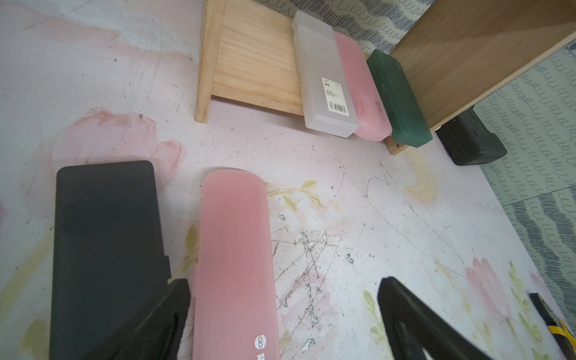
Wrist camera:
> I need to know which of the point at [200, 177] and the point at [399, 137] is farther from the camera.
The point at [399, 137].
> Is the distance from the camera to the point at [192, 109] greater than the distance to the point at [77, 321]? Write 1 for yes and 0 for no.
1
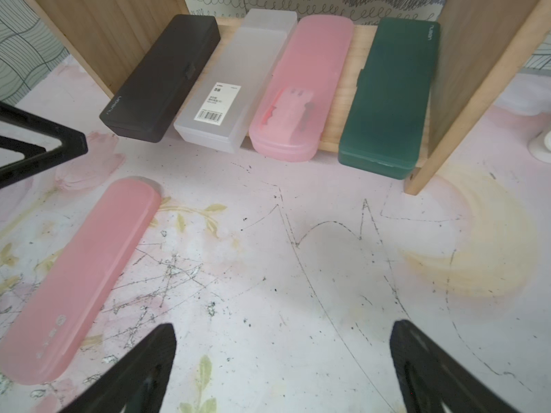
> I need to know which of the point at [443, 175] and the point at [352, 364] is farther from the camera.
The point at [443, 175].
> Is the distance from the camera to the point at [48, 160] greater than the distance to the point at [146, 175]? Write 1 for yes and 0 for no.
0
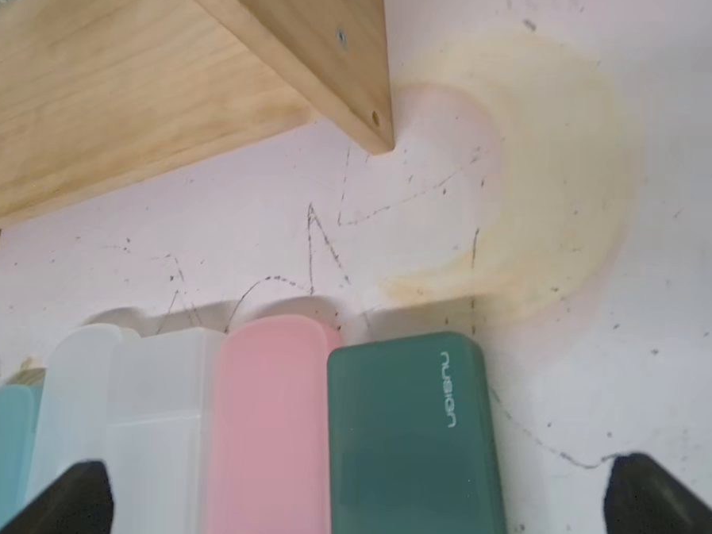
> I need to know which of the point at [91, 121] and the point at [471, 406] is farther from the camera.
The point at [91, 121].
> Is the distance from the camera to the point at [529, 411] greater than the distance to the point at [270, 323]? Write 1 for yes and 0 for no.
0
